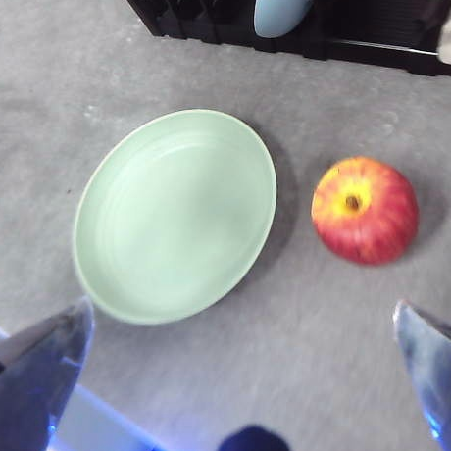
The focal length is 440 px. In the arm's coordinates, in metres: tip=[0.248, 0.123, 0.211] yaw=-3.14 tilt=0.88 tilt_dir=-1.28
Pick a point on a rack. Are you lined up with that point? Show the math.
Rack: at (390, 30)
Going straight down, the gripper lands at: (339, 390)
Offset right in the picture ≈ 0.073 m
Offset up in the picture ≈ 0.295 m
Picture right, in the arm's axes = (cos(yaw), sin(yaw)) = (cos(-3.14), sin(-3.14)) = (-1.000, -0.002)
Picture up, in the arm's axes = (-sin(yaw), cos(yaw)) = (0.002, -1.000)
Move = offset right × picture right + offset up × picture up = 0.073 × (-1.000, -0.002) + 0.295 × (0.002, -1.000) = (-0.072, -0.295) m
New position = tip + move = (0.248, 0.123) + (-0.072, -0.295) = (0.176, -0.172) m
Distance to move = √((-0.072)² + (-0.295)²) = 0.304 m
Lined up (within 0.02 m)? 0.304 ≥ 0.02, so no
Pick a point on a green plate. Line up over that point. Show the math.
Green plate: at (175, 217)
Going straight down, the gripper lands at: (339, 390)
Offset right in the picture ≈ -0.138 m
Offset up in the picture ≈ 0.155 m
Picture right, in the arm's axes = (cos(yaw), sin(yaw)) = (cos(-3.14), sin(-3.14)) = (-1.000, -0.002)
Picture up, in the arm's axes = (-sin(yaw), cos(yaw)) = (0.002, -1.000)
Move = offset right × picture right + offset up × picture up = -0.138 × (-1.000, -0.002) + 0.155 × (0.002, -1.000) = (0.138, -0.155) m
New position = tip + move = (0.248, 0.123) + (0.138, -0.155) = (0.386, -0.032) m
Distance to move = √(0.138² + (-0.155)²) = 0.208 m
Lined up to begin with (within 0.02 m)? 0.208 ≥ 0.02, so no
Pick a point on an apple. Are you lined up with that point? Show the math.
Apple: at (364, 207)
Going straight down, the gripper lands at: (339, 390)
Offset right in the picture ≈ 0.034 m
Offset up in the picture ≈ 0.103 m
Picture right, in the arm's axes = (cos(yaw), sin(yaw)) = (cos(-3.14), sin(-3.14)) = (-1.000, -0.002)
Picture up, in the arm's axes = (-sin(yaw), cos(yaw)) = (0.002, -1.000)
Move = offset right × picture right + offset up × picture up = 0.034 × (-1.000, -0.002) + 0.103 × (0.002, -1.000) = (-0.034, -0.103) m
New position = tip + move = (0.248, 0.123) + (-0.034, -0.103) = (0.214, 0.020) m
Distance to move = √((-0.034)² + (-0.103)²) = 0.108 m
Lined up (within 0.02 m)? 0.108 ≥ 0.02, so no
